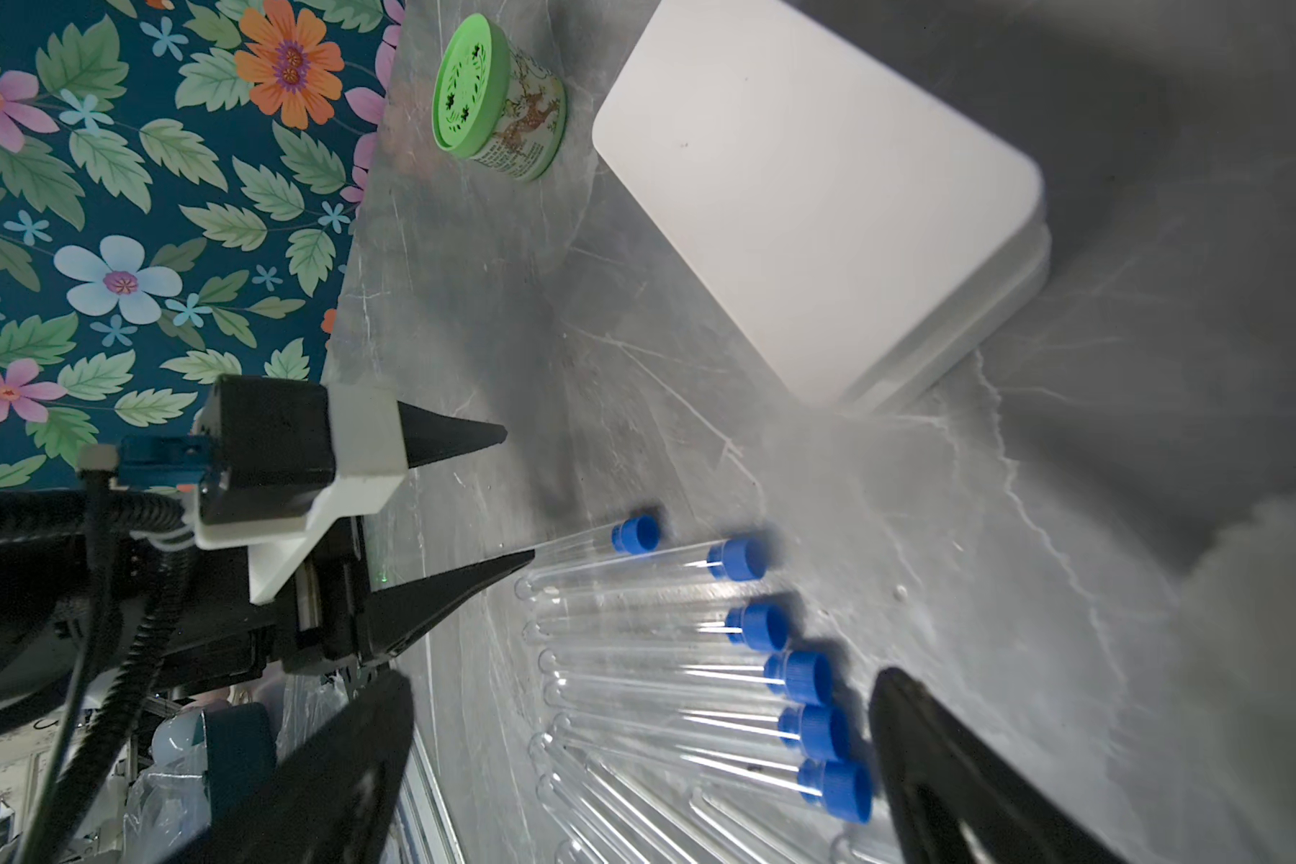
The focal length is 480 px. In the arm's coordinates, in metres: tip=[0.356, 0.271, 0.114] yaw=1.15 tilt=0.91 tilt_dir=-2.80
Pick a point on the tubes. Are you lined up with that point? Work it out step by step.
Tubes: at (660, 672)
Spot straight below the gripper: (825, 611)
Offset right in the picture ≈ -0.074 m
Offset up in the picture ≈ -0.035 m
Picture right, in the arm's axes = (cos(yaw), sin(yaw)) = (cos(1.15), sin(1.15)) = (0.408, 0.913)
Picture up, in the arm's axes = (-sin(yaw), cos(yaw)) = (-0.913, 0.408)
Move = offset right × picture right + offset up × picture up = -0.074 × (0.408, 0.913) + (-0.035) × (-0.913, 0.408) = (0.002, -0.082) m
Target = tip + move = (0.356, 0.271) + (0.002, -0.082) = (0.358, 0.189) m
Distance to move = √(0.002² + (-0.082)²) = 0.082 m
Lined up (within 0.02 m)? 0.082 ≥ 0.02, so no
